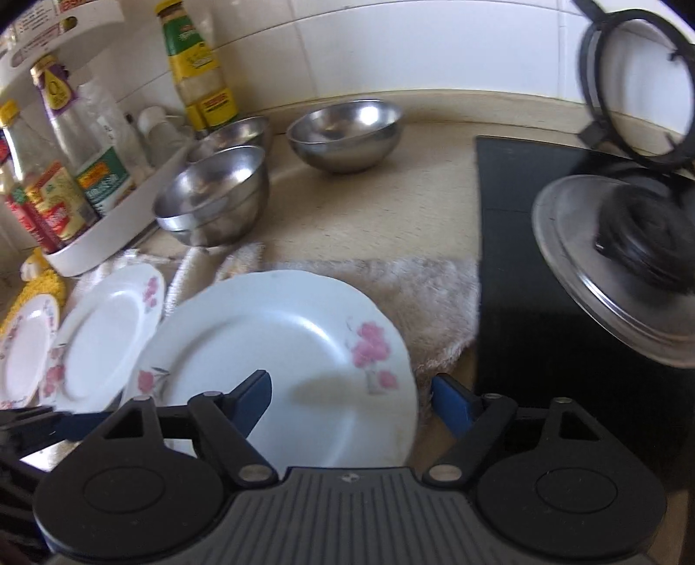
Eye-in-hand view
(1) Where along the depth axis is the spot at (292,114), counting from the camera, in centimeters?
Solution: Approx. 38.7cm
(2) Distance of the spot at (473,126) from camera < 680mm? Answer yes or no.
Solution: Yes
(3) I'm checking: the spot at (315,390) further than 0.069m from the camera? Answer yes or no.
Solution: Yes
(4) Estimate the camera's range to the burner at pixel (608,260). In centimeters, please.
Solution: Approx. 16.2cm
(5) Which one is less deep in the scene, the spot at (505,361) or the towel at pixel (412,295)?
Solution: The spot at (505,361)
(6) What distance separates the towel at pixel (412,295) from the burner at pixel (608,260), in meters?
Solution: Approx. 0.138m
